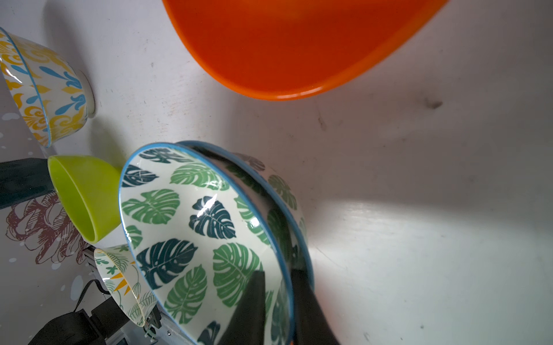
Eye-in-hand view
the top orange bowl seen at (279,49) in-plane TCP correction: 0.0 centimeters right and 9.4 centimeters up
closer to fingertips, the leaf bowl seen at (131,282) vs the green-leaf print bowl seen at (198,252): the green-leaf print bowl
fingertip plane to the top orange bowl seen at (279,49): 3.1 centimeters
